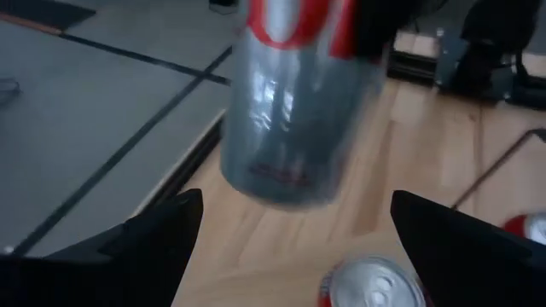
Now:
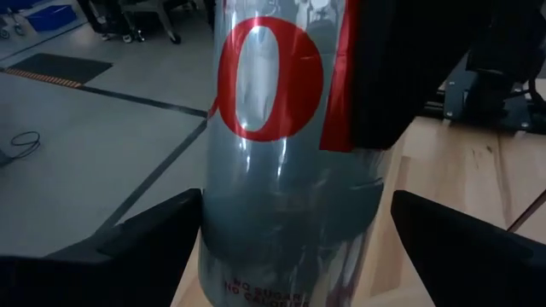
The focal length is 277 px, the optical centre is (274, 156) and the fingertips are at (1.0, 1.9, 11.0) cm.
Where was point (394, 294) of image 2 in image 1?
[371, 236]
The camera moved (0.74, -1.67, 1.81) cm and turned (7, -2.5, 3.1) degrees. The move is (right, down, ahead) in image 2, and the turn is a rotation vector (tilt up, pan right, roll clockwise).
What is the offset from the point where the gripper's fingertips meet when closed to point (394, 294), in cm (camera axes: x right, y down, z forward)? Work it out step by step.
Same point in image 1: (371, 236)
Lens distortion: small
Without the rotation = (371, 236) rotated by (-7, 2.5, -3.1) degrees = (395, 270)
Shift in y = 270 − 294 = -24 px
Pixels from centre = 270 − 156 = 114 px
Depth = (focal length × move down − pixels from centre × move ahead) / shift = (277 × (-1.67) − 114 × 1.81) / (-24) = (-462.59 − 206.34) / (-24) = -668.93 / (-24) = 27.9 cm
Right of the camera ≈ 12.2 cm
Down from the camera ≈ 14.1 cm
From the fingertips = (right, down, depth) − fingertips = (12.2, 14.1, 27.9) − (1.0, 1.9, 11.0) = (11.2, 12.2, 16.9) cm
Between the fingers? no
